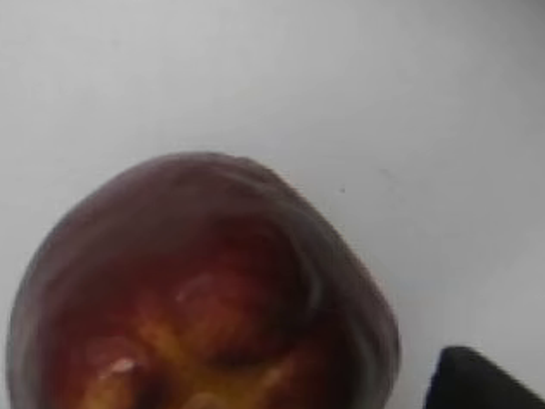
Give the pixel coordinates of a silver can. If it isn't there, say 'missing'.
missing
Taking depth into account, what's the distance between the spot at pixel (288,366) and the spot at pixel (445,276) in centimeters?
Estimated: 8.3 cm.
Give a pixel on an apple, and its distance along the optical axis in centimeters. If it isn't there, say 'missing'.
(200,351), 11.1 cm
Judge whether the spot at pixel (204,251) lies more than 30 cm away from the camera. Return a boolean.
False
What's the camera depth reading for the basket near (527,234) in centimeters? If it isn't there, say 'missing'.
missing
